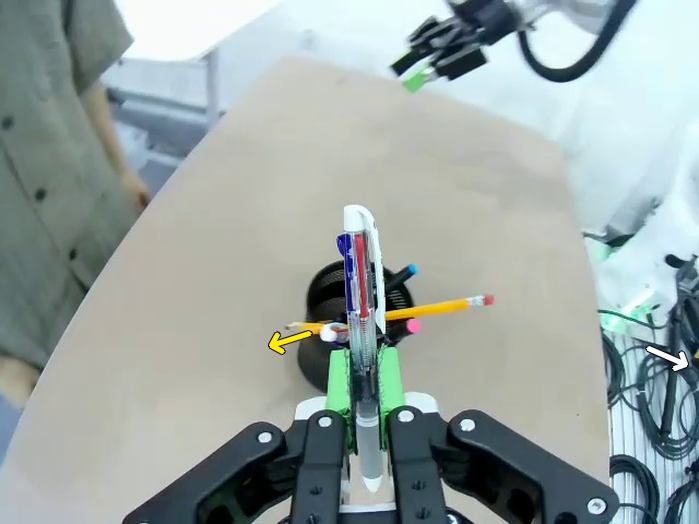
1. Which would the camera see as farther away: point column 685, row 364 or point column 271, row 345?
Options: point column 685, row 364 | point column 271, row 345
point column 685, row 364
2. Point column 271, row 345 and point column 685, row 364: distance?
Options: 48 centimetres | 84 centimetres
84 centimetres
